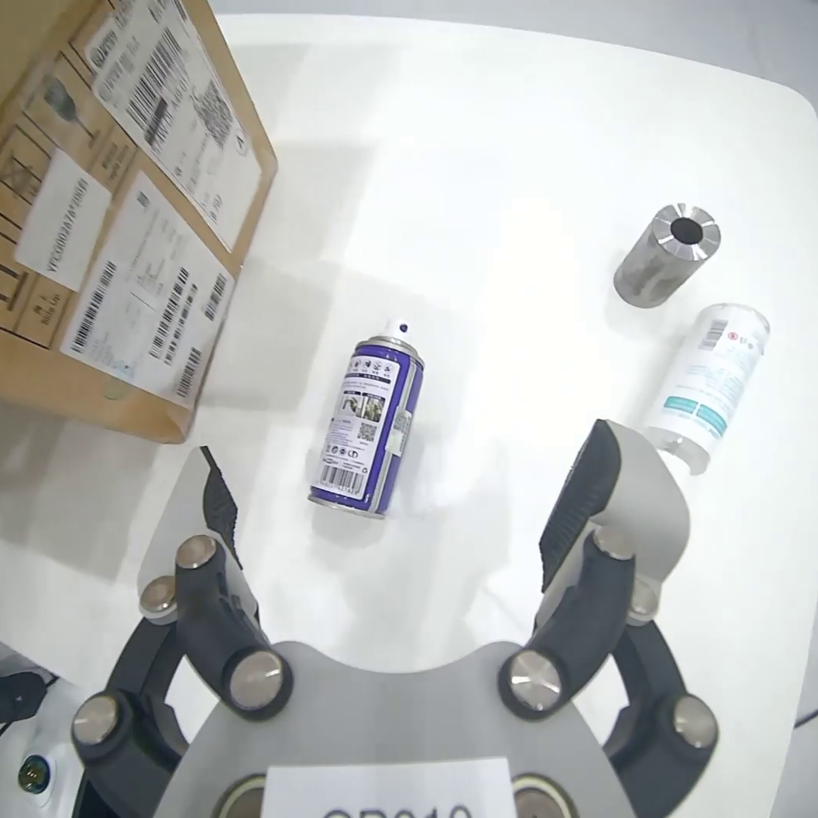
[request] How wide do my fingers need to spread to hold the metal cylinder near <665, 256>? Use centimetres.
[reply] 3.6
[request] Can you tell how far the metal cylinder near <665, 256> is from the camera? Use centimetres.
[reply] 20.1
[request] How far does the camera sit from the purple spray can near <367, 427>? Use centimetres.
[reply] 19.6
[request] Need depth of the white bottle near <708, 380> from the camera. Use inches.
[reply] 7.7
